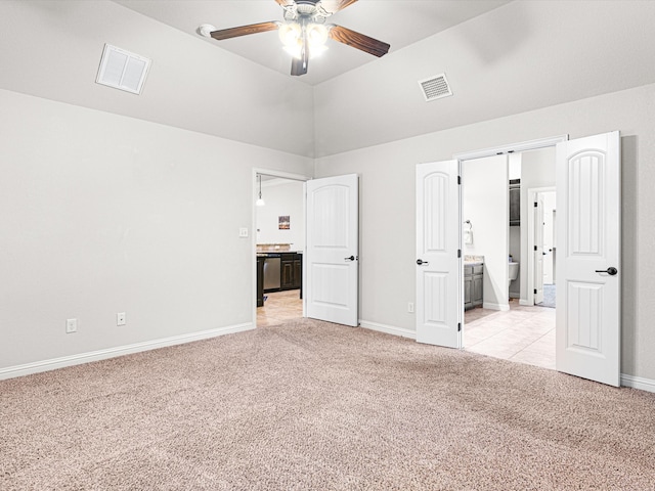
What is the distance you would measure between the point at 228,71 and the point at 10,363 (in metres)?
3.48

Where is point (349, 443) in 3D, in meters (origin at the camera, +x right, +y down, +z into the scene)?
(0.13, 1.18, 2.19)

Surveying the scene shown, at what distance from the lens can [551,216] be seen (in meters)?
9.59

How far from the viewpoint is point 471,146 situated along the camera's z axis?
412cm

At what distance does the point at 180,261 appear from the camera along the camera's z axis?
4.35 meters

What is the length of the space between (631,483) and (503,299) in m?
5.01

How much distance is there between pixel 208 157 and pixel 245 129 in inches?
23.4

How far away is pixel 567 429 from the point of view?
237 cm

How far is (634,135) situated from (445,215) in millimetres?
1750

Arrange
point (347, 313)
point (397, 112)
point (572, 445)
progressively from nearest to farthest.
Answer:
point (572, 445) < point (397, 112) < point (347, 313)

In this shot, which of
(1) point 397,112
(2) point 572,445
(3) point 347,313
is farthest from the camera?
(3) point 347,313

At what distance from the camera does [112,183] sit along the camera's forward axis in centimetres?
381

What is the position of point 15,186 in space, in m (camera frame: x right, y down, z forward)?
(-2.74, -0.52, 3.25)

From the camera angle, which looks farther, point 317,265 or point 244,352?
point 317,265

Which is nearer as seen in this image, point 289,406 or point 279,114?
point 289,406

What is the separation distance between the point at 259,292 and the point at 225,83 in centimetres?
373

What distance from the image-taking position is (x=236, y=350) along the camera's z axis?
161 inches

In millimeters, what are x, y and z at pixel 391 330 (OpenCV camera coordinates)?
(833, 1113, 4805)

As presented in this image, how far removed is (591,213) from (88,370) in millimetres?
4725

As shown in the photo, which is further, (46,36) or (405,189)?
(405,189)

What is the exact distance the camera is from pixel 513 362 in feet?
12.1

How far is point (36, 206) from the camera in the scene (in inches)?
132

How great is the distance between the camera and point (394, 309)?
4.79 meters
